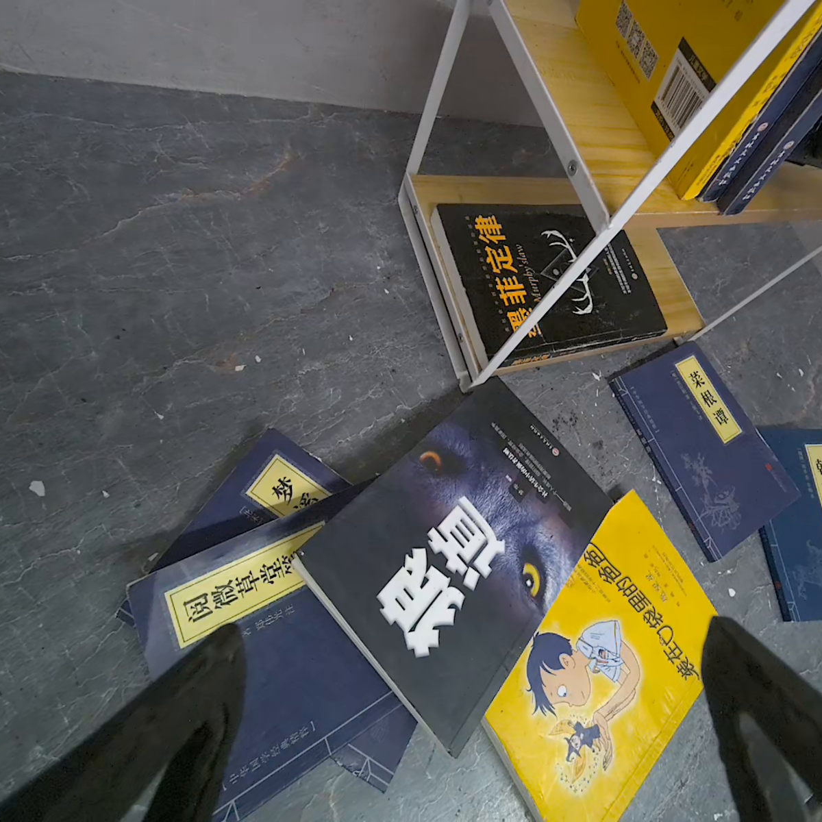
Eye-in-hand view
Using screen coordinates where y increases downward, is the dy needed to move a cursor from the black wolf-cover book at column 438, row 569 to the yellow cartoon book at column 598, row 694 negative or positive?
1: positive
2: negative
1
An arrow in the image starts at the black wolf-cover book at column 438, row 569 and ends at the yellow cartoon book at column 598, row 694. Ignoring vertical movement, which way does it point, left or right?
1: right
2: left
1
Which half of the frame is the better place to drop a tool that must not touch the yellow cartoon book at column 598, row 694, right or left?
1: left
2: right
1
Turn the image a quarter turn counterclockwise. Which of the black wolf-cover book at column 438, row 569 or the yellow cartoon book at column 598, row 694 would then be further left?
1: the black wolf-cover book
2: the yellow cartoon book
1
